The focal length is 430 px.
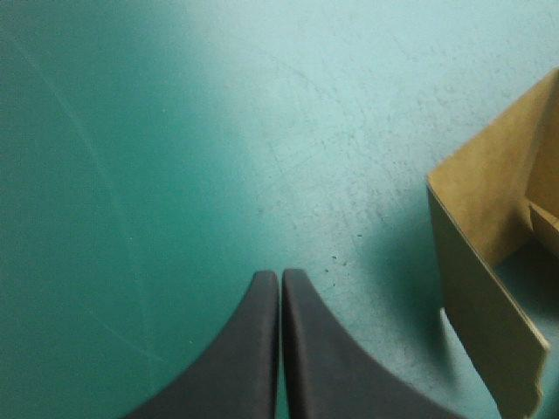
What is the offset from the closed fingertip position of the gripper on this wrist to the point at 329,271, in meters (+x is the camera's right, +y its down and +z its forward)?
(0.045, 0.043, 0.263)

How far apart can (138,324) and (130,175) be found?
138mm

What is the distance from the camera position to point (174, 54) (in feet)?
1.473

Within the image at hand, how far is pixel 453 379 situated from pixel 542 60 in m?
0.305

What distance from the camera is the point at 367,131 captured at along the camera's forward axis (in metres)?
0.412

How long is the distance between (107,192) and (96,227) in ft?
0.113

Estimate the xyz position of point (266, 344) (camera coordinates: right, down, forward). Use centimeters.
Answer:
(-0.2, 2.9, 8.1)

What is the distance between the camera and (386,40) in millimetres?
434

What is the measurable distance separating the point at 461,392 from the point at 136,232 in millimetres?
310

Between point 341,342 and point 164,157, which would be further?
point 164,157

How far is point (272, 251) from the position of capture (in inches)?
15.40

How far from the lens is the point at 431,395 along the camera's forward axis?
1.161 feet

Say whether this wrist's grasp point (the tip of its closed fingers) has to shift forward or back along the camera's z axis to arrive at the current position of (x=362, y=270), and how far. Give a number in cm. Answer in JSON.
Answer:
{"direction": "forward", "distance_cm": 26.1}

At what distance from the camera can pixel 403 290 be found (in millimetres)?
375

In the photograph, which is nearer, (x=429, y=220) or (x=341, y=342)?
(x=341, y=342)

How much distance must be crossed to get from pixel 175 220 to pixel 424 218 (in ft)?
0.749

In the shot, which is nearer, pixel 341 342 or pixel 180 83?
pixel 341 342

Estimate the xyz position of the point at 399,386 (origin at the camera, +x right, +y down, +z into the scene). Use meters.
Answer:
(0.019, 0.030, 0.066)

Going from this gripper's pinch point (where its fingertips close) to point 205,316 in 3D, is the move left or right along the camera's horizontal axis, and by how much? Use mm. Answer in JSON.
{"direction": "left", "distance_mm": 64}

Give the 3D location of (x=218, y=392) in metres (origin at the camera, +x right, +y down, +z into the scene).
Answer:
(-0.009, 0.030, 0.064)

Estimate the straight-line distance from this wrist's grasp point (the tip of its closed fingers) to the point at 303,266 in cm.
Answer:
27.0

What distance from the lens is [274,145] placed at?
415 mm

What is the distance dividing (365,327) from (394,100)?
0.212m

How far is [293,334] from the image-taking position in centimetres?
8.6

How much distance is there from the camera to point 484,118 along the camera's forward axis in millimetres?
406
